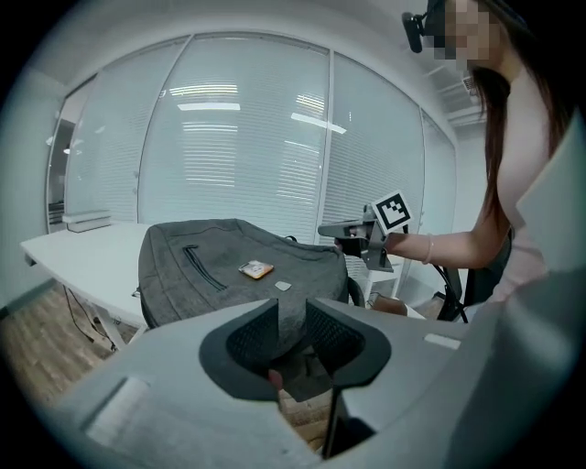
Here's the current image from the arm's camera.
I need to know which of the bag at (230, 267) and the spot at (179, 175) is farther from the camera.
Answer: The spot at (179, 175).
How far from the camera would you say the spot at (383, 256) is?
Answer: 10.1 in.
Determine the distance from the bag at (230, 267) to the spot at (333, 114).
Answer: 40.2 in.
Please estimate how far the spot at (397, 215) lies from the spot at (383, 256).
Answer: 3.6 in.
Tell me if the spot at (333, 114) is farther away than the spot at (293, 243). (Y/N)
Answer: Y.
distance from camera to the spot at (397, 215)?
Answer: 8.3 in.
